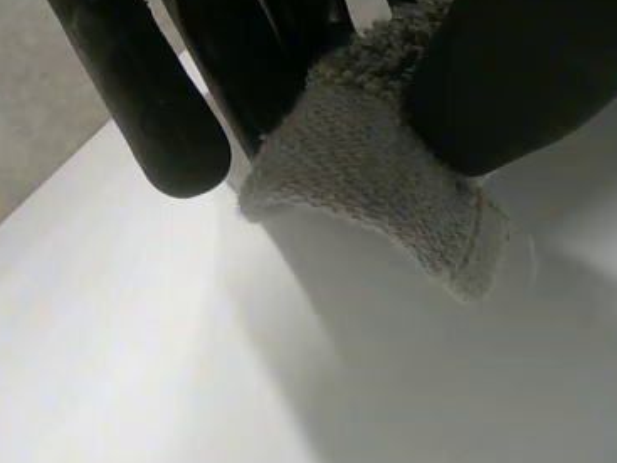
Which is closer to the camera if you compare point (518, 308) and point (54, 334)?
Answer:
point (518, 308)
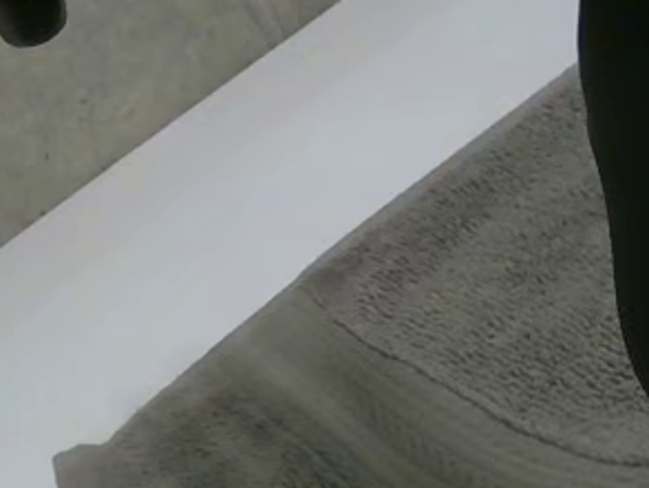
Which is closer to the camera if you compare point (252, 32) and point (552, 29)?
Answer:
point (552, 29)
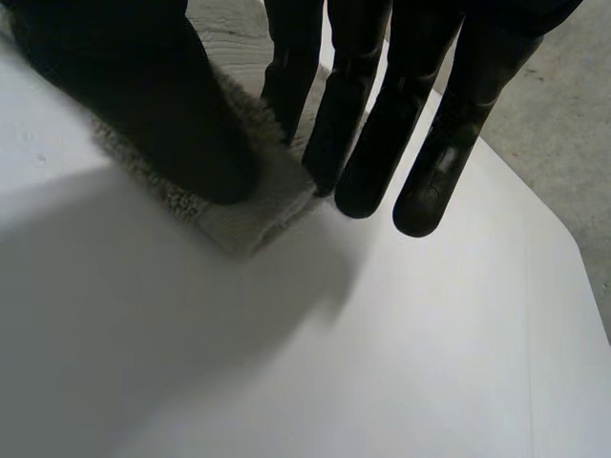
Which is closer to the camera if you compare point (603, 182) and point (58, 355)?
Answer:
point (58, 355)
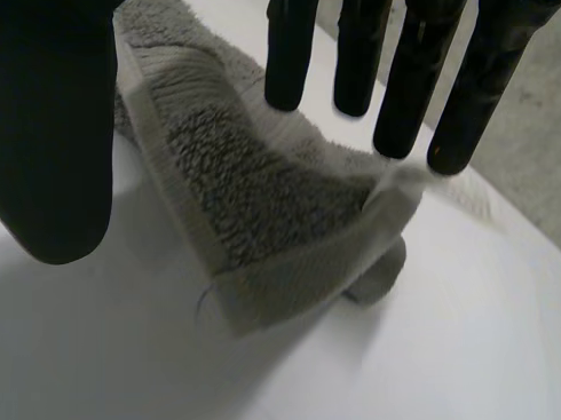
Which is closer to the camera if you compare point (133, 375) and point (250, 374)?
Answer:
point (133, 375)
